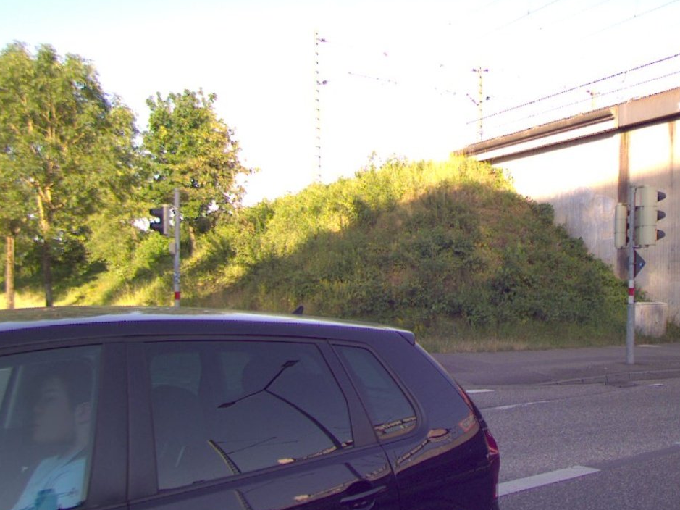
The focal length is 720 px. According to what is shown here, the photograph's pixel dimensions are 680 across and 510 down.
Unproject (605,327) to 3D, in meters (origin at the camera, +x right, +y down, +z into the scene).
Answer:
(6.86, 1.77, 17.79)

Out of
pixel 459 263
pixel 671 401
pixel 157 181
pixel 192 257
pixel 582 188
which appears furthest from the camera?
pixel 157 181

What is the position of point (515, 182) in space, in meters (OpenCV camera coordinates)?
(6.49, -2.57, 26.07)

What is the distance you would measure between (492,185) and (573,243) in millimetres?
4021

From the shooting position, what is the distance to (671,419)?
8.19 m

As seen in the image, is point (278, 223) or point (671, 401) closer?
point (671, 401)

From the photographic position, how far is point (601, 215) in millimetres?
22255

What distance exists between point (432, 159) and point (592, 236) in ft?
22.3

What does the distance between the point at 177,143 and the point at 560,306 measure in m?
28.3

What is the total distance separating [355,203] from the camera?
24.6 metres

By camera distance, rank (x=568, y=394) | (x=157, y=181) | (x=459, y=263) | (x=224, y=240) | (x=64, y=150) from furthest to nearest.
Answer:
(x=157, y=181), (x=224, y=240), (x=64, y=150), (x=459, y=263), (x=568, y=394)

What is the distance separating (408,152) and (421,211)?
23.2ft

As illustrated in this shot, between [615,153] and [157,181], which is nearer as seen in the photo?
[615,153]

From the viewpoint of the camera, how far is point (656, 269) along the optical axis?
2017 cm

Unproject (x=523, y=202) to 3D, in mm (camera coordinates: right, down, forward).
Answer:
(6525, -1791, 24903)

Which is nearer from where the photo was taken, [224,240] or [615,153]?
[615,153]

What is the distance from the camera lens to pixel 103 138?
21.7 m

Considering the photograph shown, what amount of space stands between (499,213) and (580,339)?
7.55m

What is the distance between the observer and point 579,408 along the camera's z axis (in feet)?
30.2

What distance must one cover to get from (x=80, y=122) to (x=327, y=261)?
7870 millimetres

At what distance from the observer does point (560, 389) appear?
36.7 feet

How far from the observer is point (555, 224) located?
23944mm

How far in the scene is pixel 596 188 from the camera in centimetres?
2244
